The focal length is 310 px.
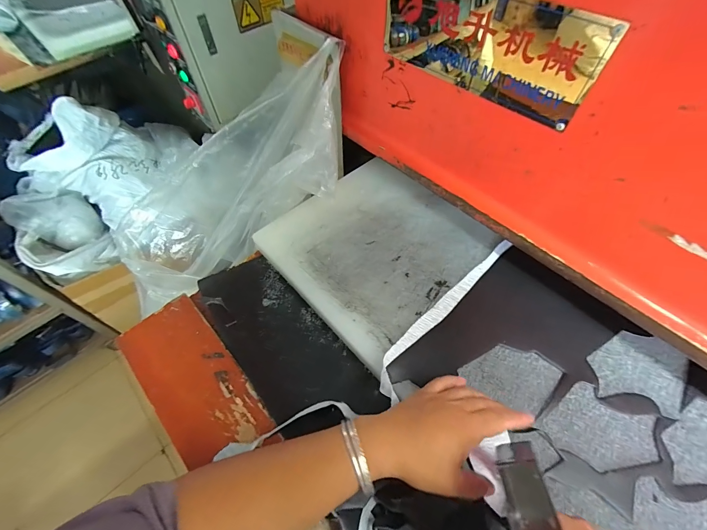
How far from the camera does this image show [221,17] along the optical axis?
79.2 cm

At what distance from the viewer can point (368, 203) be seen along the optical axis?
574 mm

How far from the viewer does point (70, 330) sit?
1.227 metres

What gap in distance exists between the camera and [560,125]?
0.350 metres

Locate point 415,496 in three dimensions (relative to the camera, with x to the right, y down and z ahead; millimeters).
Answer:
(73, 269, 363)

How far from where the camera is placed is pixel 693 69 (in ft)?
0.844

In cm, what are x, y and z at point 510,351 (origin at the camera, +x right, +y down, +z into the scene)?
(21.5, 11.8, 42.6)

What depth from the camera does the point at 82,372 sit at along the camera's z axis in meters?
1.287

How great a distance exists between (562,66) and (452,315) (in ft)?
1.034

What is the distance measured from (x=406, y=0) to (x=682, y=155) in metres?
0.346

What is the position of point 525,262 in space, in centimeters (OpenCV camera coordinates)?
(27.6, -0.3, 50.0)

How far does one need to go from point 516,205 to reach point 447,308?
0.175 meters

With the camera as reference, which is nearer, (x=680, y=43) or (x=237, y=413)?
(x=680, y=43)

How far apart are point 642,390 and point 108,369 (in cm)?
176.9

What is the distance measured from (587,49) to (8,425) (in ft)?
6.175

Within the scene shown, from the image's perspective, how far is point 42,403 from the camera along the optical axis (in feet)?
3.969

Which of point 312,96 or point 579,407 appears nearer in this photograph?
point 579,407

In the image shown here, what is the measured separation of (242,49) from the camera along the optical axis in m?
0.895

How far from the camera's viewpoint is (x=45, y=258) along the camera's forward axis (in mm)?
1010

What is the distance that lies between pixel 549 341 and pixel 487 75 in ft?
1.173

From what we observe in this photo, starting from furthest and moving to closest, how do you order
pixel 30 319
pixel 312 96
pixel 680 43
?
pixel 30 319, pixel 312 96, pixel 680 43

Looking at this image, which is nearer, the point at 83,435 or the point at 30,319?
the point at 30,319

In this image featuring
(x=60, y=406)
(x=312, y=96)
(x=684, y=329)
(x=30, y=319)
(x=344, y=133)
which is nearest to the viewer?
(x=684, y=329)
